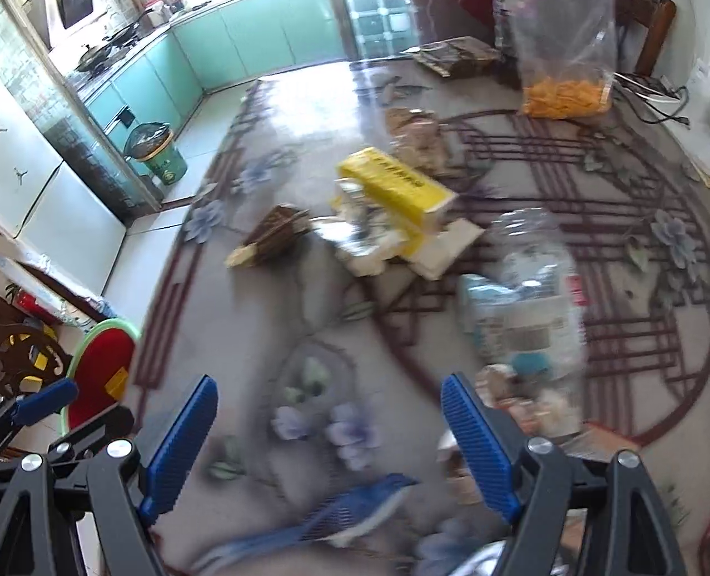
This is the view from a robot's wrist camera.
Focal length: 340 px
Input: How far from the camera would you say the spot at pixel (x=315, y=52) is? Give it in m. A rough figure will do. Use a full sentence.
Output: The camera sees the spot at pixel (x=315, y=52) at a depth of 2.1 metres.
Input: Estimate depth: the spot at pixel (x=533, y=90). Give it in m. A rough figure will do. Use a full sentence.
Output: Seen from the camera, the spot at pixel (x=533, y=90) lies at a depth of 0.4 metres.
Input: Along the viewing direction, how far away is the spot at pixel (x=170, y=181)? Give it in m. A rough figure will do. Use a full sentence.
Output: The picture puts the spot at pixel (x=170, y=181) at a depth of 1.7 metres.
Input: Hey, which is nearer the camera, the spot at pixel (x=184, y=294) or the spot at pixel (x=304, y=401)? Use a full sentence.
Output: Of the spot at pixel (x=184, y=294) and the spot at pixel (x=304, y=401), the camera is closer to the spot at pixel (x=304, y=401).
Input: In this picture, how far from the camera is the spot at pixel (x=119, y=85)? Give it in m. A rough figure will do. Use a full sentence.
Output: The z-distance from the camera to the spot at pixel (x=119, y=85) is 1.4 metres.
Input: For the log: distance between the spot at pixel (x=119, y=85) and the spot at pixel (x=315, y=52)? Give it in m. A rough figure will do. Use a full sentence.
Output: The distance of the spot at pixel (x=119, y=85) from the spot at pixel (x=315, y=52) is about 1.4 metres.
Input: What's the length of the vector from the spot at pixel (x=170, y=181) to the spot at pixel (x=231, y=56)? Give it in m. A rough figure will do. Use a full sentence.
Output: The direct distance between the spot at pixel (x=170, y=181) and the spot at pixel (x=231, y=56) works out to 1.2 metres.
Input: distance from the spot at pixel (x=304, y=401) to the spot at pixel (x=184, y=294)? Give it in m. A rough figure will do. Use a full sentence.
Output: In the real scene, the spot at pixel (x=304, y=401) and the spot at pixel (x=184, y=294) are separated by 0.2 metres, point to point.
